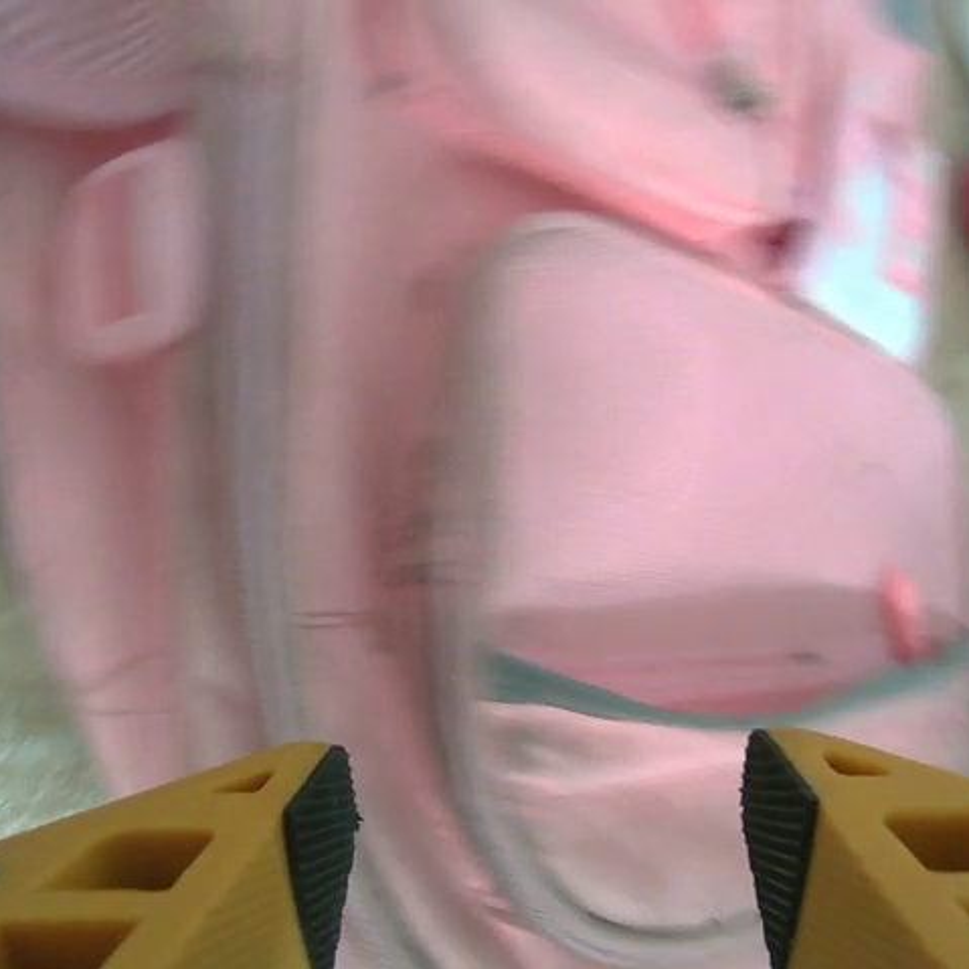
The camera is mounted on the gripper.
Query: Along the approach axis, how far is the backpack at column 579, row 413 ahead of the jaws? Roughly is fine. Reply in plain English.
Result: Along the tool axis, the backpack at column 579, row 413 sits beyond the tool tip by 3 in.
